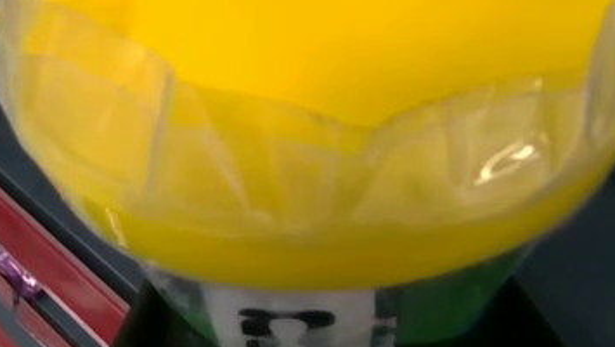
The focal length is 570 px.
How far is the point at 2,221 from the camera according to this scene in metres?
0.384

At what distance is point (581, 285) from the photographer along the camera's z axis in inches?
14.11

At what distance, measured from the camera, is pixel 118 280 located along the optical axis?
335 millimetres

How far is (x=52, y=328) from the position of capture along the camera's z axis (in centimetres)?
74.8

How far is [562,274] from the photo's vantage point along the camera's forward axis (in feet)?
1.189

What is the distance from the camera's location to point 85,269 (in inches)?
13.51
